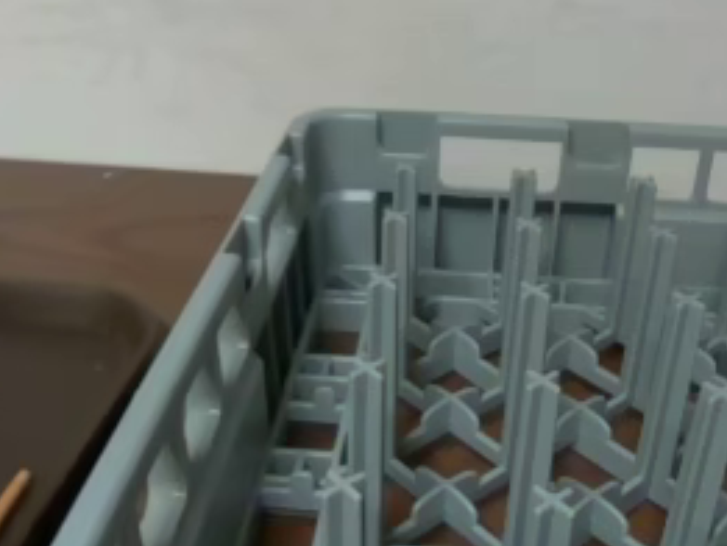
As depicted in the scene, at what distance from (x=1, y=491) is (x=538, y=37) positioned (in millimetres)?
396

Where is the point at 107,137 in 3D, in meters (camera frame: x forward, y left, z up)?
(0.630, 0.173, 0.091)

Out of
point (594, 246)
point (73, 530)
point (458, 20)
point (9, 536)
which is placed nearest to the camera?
point (73, 530)

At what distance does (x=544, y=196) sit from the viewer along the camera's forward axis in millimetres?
457

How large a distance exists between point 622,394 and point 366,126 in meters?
0.18

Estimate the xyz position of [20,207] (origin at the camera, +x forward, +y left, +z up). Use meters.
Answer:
(0.578, 0.213, 0.040)

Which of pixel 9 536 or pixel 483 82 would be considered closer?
pixel 9 536

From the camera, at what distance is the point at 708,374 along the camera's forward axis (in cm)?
40.0

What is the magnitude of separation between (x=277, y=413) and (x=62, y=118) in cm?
34.9

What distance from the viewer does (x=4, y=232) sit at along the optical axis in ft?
1.80

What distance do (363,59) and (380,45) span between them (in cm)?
1.4

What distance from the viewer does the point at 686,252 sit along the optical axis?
0.46m

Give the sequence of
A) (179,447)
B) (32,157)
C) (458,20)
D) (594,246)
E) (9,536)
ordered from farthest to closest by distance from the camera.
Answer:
(32,157) > (458,20) > (594,246) > (9,536) > (179,447)

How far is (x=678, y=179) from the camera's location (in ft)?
1.62

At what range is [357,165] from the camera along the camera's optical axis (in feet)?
1.51

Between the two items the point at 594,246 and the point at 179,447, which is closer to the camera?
the point at 179,447

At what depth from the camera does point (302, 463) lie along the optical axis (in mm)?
348

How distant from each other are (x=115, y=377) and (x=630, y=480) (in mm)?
231

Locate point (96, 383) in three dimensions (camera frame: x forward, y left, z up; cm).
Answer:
(41.2, 11.9, -5.0)

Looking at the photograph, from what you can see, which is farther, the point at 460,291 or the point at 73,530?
the point at 460,291

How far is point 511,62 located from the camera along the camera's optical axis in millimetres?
567

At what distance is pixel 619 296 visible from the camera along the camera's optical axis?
0.44 m

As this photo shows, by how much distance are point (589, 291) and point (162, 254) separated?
240 mm
